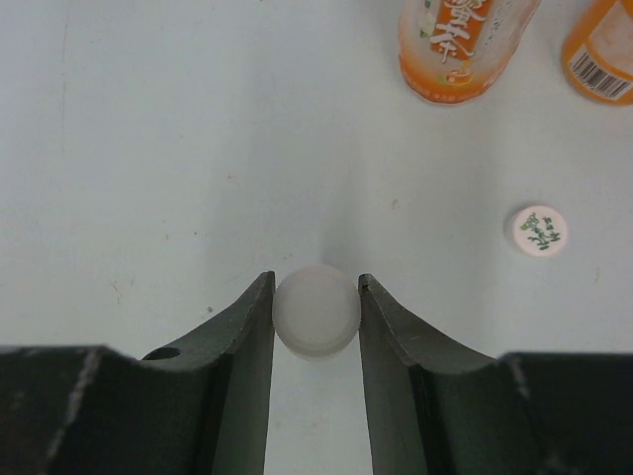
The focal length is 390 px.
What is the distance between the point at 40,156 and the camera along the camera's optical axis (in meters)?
0.28

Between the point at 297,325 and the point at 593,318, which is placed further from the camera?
the point at 593,318

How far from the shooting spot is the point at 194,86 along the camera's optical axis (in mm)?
270

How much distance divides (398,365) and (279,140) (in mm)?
206

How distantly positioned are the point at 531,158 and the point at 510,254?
59 mm

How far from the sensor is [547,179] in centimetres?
22.4

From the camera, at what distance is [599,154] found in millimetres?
221

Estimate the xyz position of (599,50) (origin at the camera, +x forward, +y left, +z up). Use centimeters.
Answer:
(19.6, -14.3, 9.7)

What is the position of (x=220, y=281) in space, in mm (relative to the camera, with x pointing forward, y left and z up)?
(244, 64, -26)

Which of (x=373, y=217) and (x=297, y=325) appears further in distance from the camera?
(x=373, y=217)

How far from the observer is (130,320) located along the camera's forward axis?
0.25m

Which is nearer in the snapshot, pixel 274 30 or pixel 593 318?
pixel 593 318

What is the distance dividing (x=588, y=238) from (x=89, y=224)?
1.035ft

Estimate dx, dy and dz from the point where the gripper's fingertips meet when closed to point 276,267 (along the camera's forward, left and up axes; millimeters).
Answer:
(91, 26, 0)

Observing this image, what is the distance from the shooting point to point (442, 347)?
3.13 inches

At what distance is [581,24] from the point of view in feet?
0.69

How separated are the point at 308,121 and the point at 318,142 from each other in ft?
0.05

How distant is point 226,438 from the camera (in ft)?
0.23

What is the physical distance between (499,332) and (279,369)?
0.421ft

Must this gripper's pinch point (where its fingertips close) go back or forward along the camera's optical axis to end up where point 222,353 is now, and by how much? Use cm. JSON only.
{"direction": "back", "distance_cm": 7.4}

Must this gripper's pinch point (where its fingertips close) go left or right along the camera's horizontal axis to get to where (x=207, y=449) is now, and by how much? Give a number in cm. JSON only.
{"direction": "left", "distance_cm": 1.8}

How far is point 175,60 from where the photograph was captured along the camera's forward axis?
0.903ft

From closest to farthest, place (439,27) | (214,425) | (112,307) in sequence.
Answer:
(214,425), (439,27), (112,307)

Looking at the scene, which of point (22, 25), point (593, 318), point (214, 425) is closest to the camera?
point (214, 425)

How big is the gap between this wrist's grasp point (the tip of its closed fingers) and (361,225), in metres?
0.09

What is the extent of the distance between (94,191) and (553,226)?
29.5 centimetres

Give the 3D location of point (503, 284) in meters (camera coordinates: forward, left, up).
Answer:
(0.219, -0.104, -0.025)
